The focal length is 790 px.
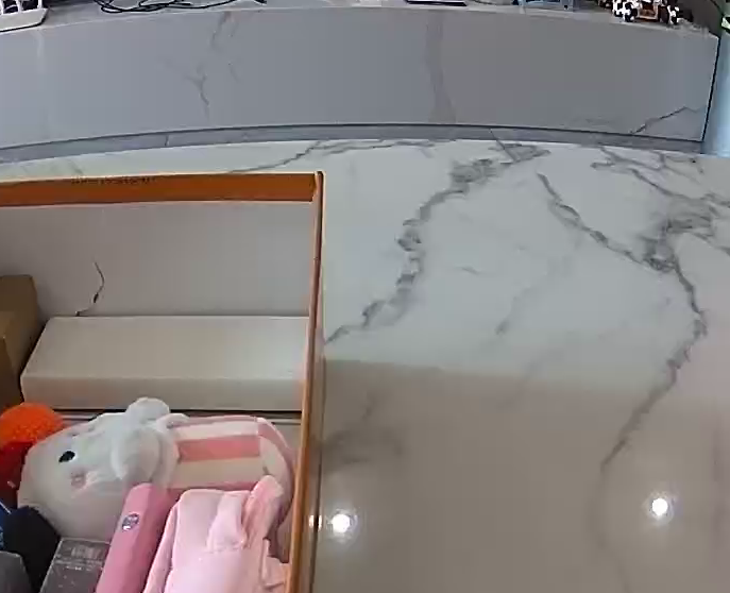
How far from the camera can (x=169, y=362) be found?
0.40 m

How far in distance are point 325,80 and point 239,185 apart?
152.9 cm

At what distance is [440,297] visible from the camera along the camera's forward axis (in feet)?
1.75

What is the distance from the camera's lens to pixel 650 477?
0.40 meters

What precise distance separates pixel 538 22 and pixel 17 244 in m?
1.68

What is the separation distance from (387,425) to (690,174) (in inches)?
19.04

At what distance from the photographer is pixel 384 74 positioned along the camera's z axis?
186.8 centimetres

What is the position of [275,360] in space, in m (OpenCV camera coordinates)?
(-0.046, 0.033, 0.405)

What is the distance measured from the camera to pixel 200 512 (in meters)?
0.27

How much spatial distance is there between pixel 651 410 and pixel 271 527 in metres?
0.27

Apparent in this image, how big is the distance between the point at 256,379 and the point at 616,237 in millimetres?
355

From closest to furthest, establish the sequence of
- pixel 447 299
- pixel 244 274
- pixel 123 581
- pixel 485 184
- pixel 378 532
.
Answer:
pixel 123 581 < pixel 378 532 < pixel 244 274 < pixel 447 299 < pixel 485 184

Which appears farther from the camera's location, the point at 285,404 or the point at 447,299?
the point at 447,299

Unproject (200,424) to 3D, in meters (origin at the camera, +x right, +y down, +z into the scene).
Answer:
(-0.069, 0.053, 0.324)

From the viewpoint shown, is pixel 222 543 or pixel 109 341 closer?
pixel 222 543

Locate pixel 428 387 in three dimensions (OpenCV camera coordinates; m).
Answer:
(0.036, 0.051, 0.450)

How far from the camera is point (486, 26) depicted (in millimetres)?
1828

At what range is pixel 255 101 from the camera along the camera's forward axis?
6.117ft

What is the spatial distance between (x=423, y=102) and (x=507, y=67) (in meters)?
0.23

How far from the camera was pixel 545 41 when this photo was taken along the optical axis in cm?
186.6

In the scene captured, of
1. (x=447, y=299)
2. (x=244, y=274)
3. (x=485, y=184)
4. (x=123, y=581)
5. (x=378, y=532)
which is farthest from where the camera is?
(x=485, y=184)

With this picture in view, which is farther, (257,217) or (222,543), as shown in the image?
(257,217)

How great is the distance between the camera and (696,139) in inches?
80.27
